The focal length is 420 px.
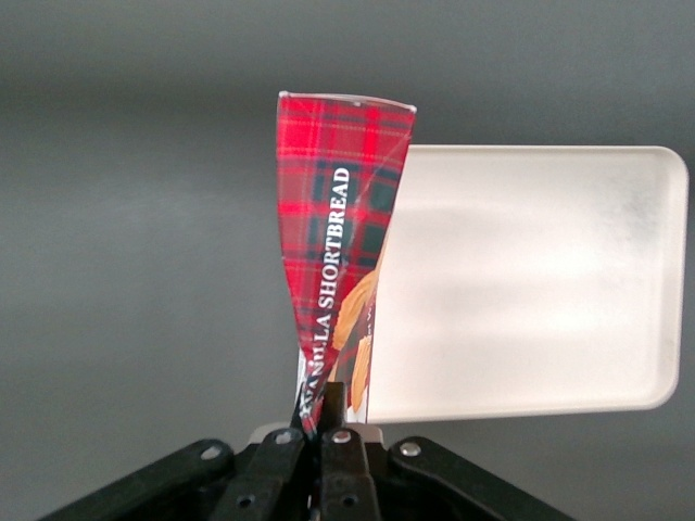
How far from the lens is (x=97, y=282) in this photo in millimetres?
391

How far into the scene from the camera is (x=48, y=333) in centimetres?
39.1

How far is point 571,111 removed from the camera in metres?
0.409

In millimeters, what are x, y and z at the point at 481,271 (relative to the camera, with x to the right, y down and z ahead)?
(128, 6, 411)

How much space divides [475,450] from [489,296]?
16.1 cm

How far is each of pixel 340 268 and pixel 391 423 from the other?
0.334 meters

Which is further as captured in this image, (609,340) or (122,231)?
(609,340)

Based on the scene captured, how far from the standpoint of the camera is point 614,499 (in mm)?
441

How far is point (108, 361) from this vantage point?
0.397m

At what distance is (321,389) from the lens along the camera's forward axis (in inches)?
5.35

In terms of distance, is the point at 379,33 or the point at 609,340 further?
the point at 609,340

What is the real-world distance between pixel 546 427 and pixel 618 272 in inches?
6.82

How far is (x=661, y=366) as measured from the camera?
43.2 centimetres

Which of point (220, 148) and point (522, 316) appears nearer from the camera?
point (220, 148)

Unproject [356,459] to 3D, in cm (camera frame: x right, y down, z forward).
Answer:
(0.2, 4.8, 10.4)

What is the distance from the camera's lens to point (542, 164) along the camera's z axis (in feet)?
1.338

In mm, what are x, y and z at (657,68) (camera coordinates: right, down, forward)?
(301, -194, 412)

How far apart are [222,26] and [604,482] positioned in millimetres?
591

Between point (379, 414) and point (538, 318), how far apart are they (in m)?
0.185

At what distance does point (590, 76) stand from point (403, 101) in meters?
0.186

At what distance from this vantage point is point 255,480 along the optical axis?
9.1 centimetres
